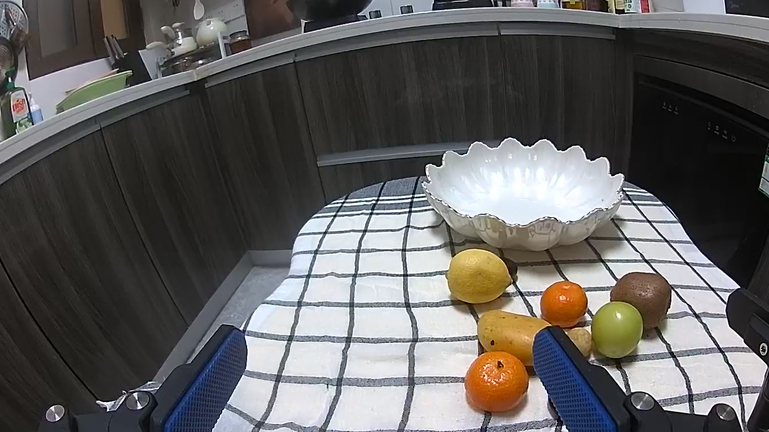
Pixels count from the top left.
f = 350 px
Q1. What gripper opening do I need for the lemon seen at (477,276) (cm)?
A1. Something like 6.5 centimeters.

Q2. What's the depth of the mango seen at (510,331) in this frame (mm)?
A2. The camera is 257 millimeters from the mango seen at (510,331).

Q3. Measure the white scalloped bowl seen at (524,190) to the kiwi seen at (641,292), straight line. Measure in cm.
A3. I'd say 31.0 centimeters.

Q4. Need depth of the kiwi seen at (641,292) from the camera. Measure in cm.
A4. It's about 24.9 centimeters away.

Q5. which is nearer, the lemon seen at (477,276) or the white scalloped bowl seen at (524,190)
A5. The lemon is nearer the lens.

